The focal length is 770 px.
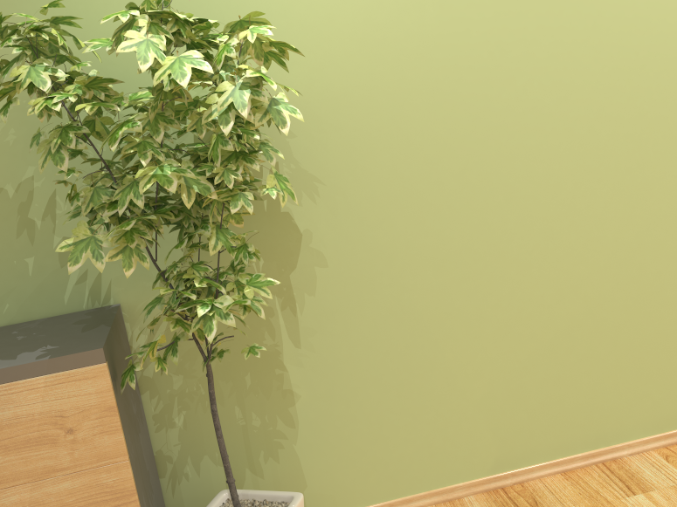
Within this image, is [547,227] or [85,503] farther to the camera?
[547,227]

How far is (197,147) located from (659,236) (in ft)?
5.66

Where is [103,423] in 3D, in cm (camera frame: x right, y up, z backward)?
(-63, -46, -211)

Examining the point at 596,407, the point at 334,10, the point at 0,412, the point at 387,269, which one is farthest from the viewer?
the point at 596,407

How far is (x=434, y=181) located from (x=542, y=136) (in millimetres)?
417

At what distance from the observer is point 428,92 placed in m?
2.58

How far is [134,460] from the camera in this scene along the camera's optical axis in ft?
7.36

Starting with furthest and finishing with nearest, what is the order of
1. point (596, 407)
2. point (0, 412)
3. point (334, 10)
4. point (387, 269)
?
point (596, 407) > point (387, 269) > point (334, 10) > point (0, 412)

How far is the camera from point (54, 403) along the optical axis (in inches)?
81.8

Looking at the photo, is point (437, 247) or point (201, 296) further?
point (437, 247)

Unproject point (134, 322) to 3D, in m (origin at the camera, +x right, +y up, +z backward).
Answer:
(-0.67, -0.23, -2.55)

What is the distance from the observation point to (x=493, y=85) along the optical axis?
2.61 metres

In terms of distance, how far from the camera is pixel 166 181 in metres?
1.90

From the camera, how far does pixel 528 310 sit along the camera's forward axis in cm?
279

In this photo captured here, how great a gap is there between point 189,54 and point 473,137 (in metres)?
1.13

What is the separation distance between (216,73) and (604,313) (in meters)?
1.69

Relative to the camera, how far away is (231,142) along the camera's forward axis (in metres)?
2.00

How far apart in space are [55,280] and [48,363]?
0.50m

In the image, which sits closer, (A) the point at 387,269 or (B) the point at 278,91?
(B) the point at 278,91

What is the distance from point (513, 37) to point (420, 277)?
34.3 inches

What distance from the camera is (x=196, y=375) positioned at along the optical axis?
2627 millimetres

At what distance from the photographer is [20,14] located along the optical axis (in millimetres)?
2047

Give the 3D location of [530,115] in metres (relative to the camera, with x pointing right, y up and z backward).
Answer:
(0.66, 0.48, -2.65)
